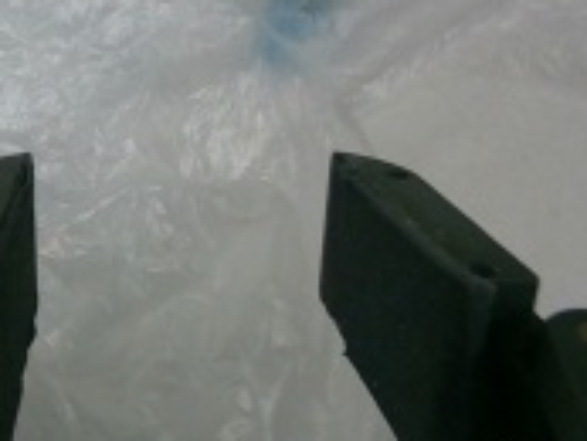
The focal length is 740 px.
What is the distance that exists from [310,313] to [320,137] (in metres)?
0.045

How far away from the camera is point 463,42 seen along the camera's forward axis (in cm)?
20.4

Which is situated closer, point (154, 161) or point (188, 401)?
point (188, 401)

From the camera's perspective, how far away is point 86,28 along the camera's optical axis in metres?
0.191

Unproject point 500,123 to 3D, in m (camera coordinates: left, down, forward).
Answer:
(-0.049, -0.024, 0.193)

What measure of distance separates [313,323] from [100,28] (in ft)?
0.316

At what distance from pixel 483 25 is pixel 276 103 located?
0.061m

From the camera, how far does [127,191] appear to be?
0.170 metres

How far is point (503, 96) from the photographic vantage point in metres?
0.197

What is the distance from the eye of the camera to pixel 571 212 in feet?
0.604

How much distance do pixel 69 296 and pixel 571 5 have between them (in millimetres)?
154

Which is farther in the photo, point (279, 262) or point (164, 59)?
point (164, 59)

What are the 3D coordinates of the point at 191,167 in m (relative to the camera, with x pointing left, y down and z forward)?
(0.024, -0.013, 0.176)

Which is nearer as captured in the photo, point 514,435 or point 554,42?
point 514,435

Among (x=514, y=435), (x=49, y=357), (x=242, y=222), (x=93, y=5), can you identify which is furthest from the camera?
(x=93, y=5)

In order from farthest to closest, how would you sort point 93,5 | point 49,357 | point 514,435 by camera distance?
point 93,5
point 49,357
point 514,435

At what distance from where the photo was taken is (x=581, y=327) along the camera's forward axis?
76 mm

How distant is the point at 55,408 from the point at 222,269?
0.046m

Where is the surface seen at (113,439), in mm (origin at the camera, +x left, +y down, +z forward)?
(36, 44, 146)

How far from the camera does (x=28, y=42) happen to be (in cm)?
18.6

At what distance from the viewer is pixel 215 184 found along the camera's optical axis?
0.174 m

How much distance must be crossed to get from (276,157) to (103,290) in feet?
0.173

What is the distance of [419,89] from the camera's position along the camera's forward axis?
0.640 feet
